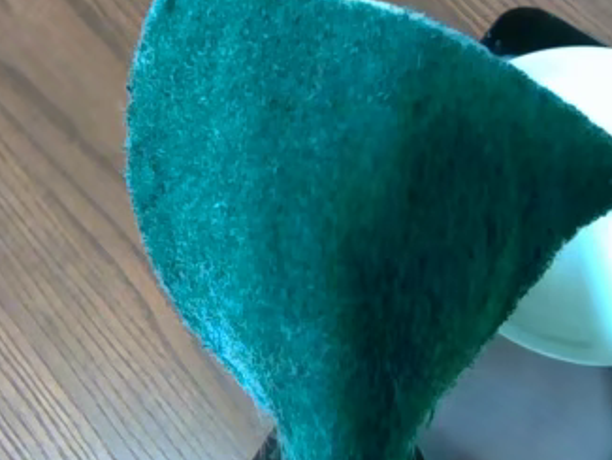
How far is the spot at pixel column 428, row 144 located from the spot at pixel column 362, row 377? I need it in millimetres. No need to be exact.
26
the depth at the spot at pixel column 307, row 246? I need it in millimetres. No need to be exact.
65
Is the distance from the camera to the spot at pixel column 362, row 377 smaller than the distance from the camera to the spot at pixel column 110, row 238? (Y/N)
Y.
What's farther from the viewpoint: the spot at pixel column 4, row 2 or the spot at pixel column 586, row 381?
spot at pixel column 4, row 2
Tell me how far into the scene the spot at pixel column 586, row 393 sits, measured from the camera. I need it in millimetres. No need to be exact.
313
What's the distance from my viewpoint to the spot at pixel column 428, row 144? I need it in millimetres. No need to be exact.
64
